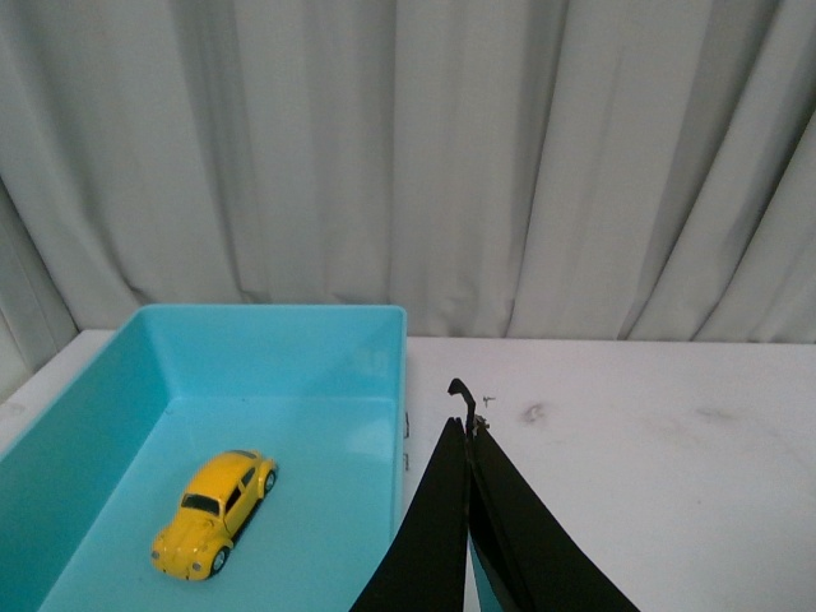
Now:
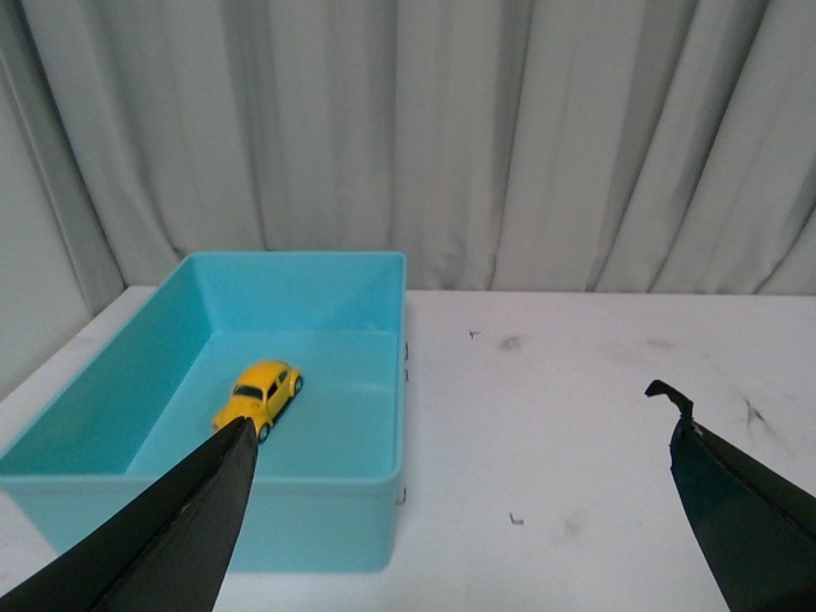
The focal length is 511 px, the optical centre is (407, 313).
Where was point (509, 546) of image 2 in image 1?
hidden
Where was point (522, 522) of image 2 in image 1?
hidden
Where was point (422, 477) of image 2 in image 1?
hidden
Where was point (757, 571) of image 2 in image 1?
on the gripper
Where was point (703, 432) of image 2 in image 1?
on the gripper
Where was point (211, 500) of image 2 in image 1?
on the gripper
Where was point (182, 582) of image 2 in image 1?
on the gripper
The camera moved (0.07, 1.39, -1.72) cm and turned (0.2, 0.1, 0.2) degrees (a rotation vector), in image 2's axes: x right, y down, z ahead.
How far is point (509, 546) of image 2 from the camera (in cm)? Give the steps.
In image 1: hidden, so can't triangulate
Estimated depth ≈ 36.3 cm
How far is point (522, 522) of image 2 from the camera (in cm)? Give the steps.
In image 1: hidden, so can't triangulate
Estimated depth ≈ 38.2 cm
